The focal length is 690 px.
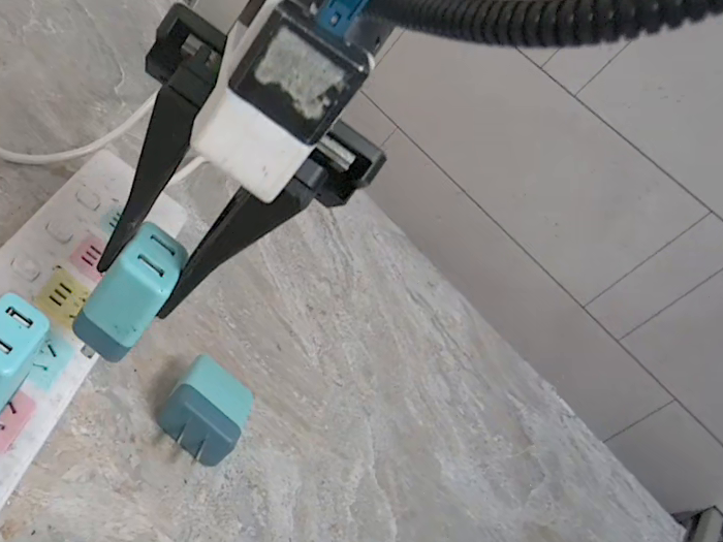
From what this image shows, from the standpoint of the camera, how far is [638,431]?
2.593ft

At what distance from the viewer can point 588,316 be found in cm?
78.3

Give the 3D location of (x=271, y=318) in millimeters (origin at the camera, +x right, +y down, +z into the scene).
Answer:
(-65, 33, 513)

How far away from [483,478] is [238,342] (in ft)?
0.657

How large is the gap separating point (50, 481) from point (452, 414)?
1.130ft

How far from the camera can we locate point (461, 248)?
0.811m

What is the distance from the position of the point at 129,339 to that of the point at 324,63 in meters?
0.159

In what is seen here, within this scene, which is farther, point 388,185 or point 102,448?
point 388,185

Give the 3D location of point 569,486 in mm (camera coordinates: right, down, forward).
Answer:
(140, 151, 634)

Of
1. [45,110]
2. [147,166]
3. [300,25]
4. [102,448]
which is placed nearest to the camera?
[300,25]

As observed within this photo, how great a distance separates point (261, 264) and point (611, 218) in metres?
0.353

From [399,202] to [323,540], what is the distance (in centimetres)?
46.0

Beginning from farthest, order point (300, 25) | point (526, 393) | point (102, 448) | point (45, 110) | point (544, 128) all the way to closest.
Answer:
point (544, 128) → point (526, 393) → point (45, 110) → point (102, 448) → point (300, 25)

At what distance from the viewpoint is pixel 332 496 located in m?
0.445

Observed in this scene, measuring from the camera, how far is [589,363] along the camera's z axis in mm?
793

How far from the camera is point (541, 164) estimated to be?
76.6 centimetres

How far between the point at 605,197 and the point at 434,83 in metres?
0.179

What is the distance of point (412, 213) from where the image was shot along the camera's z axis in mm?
822

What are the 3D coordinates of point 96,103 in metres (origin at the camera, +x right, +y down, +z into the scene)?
(-0.209, -0.128, 0.535)

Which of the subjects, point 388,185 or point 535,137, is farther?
point 388,185

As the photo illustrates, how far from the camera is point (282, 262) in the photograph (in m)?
0.569

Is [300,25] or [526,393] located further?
[526,393]

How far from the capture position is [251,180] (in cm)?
22.3
